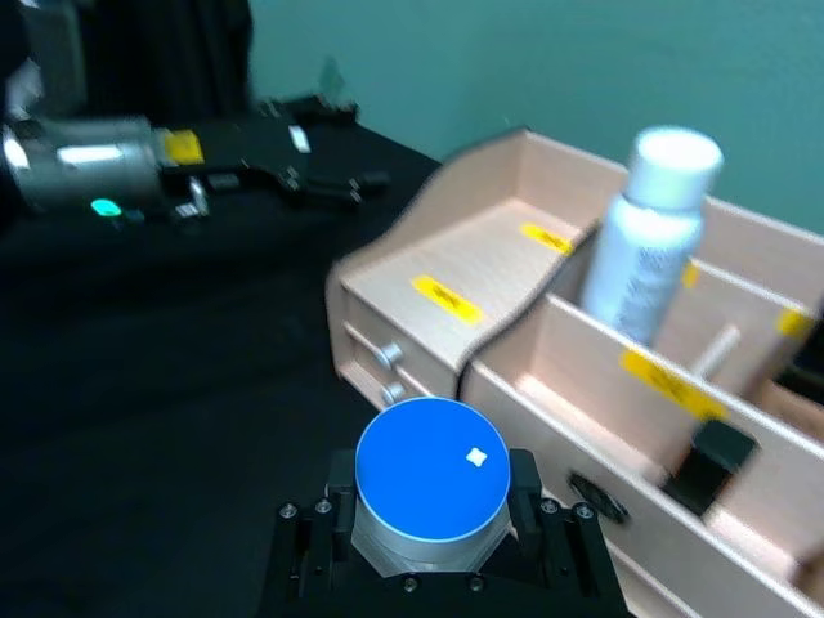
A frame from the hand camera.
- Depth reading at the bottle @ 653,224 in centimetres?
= 22.6
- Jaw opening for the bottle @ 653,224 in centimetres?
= 4.2
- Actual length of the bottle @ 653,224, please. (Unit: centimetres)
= 9.8
